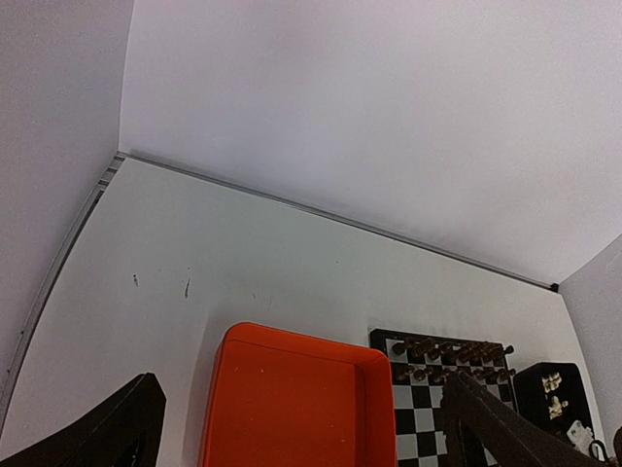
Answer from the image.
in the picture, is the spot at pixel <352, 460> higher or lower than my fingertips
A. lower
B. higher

A

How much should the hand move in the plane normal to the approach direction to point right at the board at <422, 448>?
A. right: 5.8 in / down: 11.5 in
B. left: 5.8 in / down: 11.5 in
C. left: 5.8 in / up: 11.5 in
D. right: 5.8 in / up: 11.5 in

A

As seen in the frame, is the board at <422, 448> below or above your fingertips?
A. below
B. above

A

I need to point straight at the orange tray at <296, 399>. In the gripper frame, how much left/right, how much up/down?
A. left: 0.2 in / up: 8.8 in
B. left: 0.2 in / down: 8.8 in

B

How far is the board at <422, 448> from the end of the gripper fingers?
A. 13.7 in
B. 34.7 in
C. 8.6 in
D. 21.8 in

A

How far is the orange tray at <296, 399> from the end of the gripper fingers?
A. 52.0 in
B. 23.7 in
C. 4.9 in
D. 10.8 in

D

